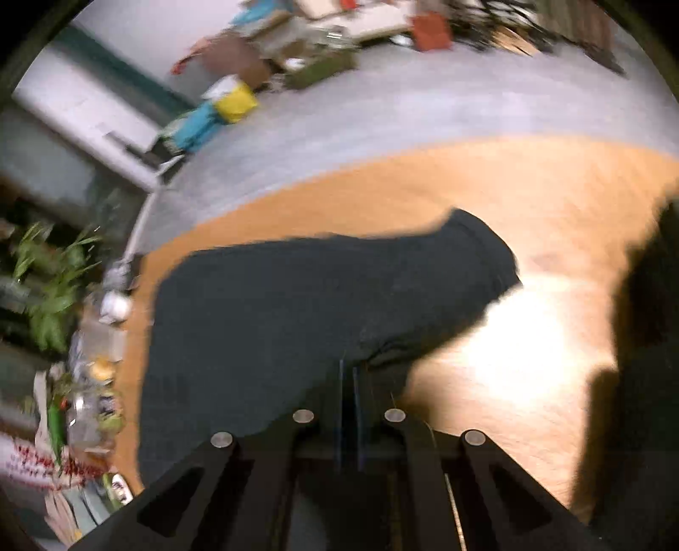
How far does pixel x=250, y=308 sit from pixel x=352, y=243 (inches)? About 4.7 inches, straight-line.
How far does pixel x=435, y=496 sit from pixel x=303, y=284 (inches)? About 8.1 inches, straight-line.
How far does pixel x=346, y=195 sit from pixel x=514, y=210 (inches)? About 7.9 inches, straight-line.
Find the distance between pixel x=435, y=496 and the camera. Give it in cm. It's roughly 4.5 centimeters from the lens.
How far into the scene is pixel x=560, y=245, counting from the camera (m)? Looks like 0.195 meters.
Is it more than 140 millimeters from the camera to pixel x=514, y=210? Yes.
